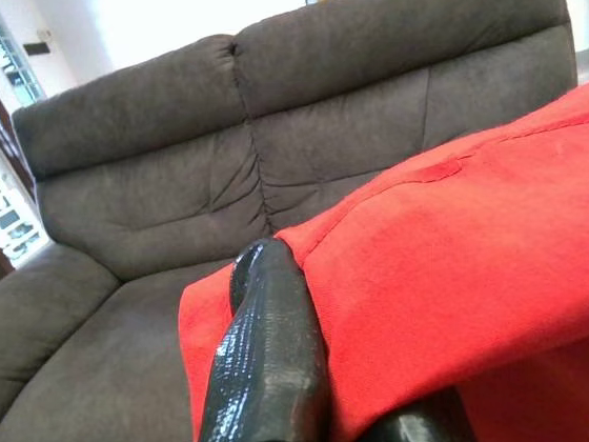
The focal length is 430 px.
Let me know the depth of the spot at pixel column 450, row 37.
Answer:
88.4 cm
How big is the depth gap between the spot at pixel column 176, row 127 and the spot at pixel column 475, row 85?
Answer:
13.9 cm
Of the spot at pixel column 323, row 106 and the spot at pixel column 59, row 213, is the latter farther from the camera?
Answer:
yes
